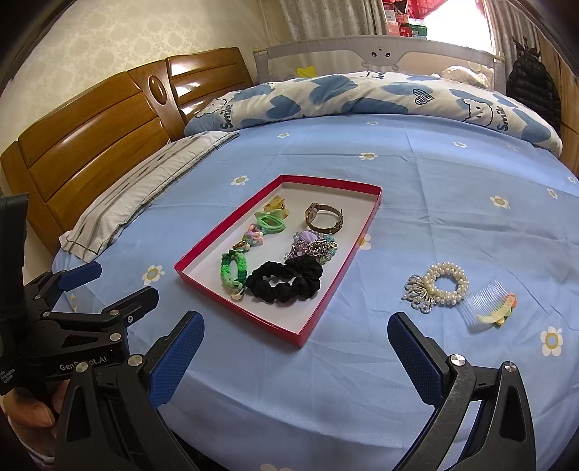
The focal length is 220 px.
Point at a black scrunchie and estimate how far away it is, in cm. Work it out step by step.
Position in the image: (306, 269)
Opposite edges: (246, 287), (322, 273)
Apparent span = √((322 − 246)² + (287 − 273)²) = 77 px
True span ≈ 8.9 cm
Distance from the camera = focal length × true span / apparent span = 220 × 8.9 / 77 = 25.4 cm
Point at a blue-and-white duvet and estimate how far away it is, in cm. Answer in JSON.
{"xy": [360, 92], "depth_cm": 71.3}
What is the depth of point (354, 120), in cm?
72.4
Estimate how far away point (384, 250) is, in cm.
27.9
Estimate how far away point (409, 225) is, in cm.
30.6
